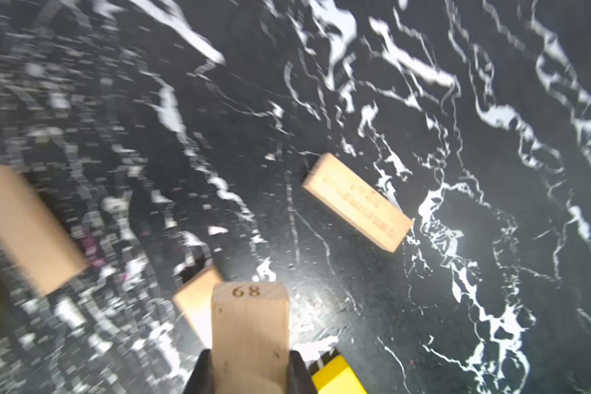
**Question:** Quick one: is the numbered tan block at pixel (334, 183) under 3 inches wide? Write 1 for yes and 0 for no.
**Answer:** 1

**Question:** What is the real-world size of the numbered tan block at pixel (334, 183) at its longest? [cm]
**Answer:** I'd guess 7.8 centimetres.

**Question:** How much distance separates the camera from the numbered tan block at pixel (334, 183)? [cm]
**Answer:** The numbered tan block at pixel (334, 183) sits about 17.6 centimetres away.

